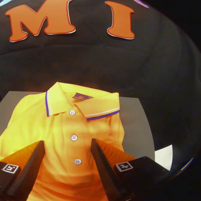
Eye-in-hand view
Question: Please give distance of the point at [127, 70] from the grey bench at [136, 124].
Answer: Approx. 473 mm.

Question: The grey bench at [136, 124] and the point at [28, 89]: how much farther off is the second one?
Answer: Approx. 331 mm.

Question: distance from camera to the point at [131, 38]?
Answer: Approx. 444 mm.

